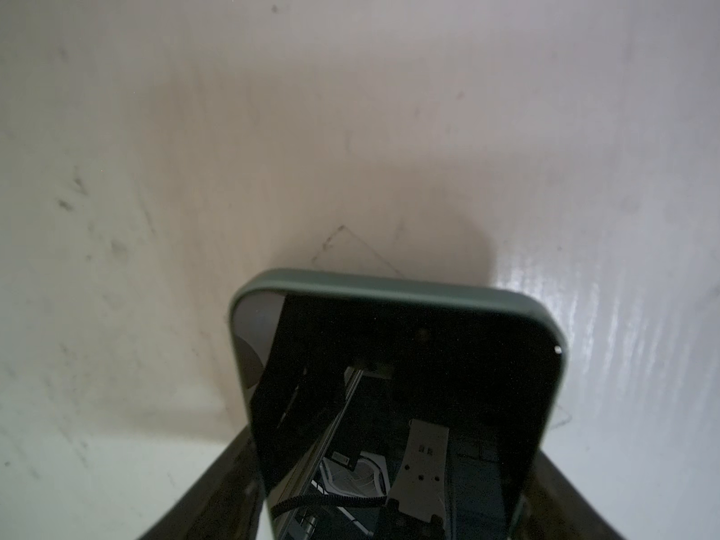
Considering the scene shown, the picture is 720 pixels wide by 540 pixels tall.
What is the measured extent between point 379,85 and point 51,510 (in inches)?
7.10

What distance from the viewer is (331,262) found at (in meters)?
0.078

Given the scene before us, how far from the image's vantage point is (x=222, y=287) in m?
0.083

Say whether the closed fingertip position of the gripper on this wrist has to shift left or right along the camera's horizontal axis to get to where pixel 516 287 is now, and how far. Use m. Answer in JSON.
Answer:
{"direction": "right", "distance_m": 0.034}

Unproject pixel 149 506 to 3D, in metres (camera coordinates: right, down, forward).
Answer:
(-0.078, 0.082, 0.120)

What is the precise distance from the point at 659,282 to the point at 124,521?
0.641 ft

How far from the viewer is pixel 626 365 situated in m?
0.081

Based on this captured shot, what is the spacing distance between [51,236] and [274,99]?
0.215ft

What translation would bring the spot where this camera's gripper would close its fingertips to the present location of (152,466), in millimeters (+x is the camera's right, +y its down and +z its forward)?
(-79, 13, 18)

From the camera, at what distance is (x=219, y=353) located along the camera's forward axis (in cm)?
9.2

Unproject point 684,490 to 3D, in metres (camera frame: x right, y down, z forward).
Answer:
(0.116, 0.073, 0.097)

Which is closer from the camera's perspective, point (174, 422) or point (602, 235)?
point (602, 235)

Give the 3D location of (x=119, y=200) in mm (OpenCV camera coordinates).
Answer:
(-56, -15, 77)

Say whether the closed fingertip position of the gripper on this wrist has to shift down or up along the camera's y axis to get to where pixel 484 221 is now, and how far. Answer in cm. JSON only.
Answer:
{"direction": "up", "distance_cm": 6.2}

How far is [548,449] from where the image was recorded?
0.314 ft

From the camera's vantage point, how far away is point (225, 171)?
7.2 cm

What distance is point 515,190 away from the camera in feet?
0.219

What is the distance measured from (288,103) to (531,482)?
9.8 centimetres

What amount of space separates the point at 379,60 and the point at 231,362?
0.275 feet

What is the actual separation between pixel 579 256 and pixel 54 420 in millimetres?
164

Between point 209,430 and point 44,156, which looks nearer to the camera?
point 44,156

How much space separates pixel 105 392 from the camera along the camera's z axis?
3.95 inches

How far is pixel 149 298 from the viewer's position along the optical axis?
8.6 cm

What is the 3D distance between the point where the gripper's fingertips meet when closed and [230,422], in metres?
0.050
